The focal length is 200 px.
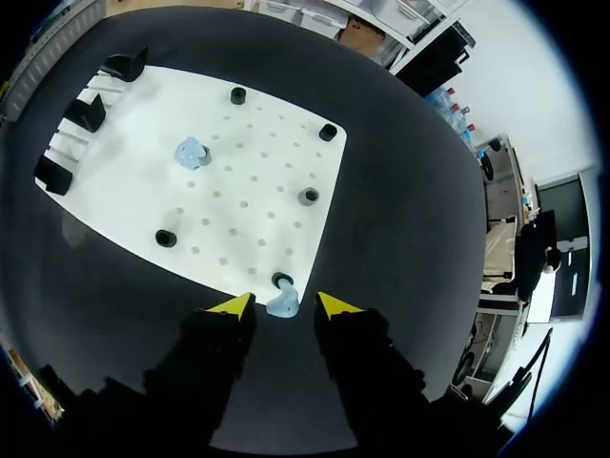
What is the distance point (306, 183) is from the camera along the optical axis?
0.483 ft

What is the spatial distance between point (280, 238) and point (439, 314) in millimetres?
233

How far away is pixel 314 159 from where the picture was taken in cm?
15.1

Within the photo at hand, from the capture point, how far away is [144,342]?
3.99 inches

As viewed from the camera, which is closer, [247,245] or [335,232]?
[247,245]

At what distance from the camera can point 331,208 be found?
156 millimetres

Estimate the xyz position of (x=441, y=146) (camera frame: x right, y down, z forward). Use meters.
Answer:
(0.229, -0.117, 0.231)

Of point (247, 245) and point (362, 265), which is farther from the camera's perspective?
point (362, 265)

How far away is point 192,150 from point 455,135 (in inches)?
16.51

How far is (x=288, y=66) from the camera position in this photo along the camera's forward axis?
6.54 inches

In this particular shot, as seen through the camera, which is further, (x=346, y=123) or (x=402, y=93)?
(x=402, y=93)

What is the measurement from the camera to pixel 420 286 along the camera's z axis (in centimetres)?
18.0

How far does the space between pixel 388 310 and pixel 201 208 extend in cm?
18.1

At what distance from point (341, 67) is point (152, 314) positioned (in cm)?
31.5

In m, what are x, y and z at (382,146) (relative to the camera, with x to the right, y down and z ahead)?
(0.093, -0.079, 0.184)

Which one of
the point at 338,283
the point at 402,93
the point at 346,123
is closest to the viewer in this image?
the point at 338,283

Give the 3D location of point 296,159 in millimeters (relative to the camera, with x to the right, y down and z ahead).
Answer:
(3, -47, 147)

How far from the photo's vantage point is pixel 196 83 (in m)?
0.130

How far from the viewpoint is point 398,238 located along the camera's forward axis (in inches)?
6.89

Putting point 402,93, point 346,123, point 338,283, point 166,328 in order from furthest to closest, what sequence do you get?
point 402,93, point 346,123, point 338,283, point 166,328

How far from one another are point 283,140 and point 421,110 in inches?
9.86

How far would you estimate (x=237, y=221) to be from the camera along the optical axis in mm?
130

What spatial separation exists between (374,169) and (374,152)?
0.020 m
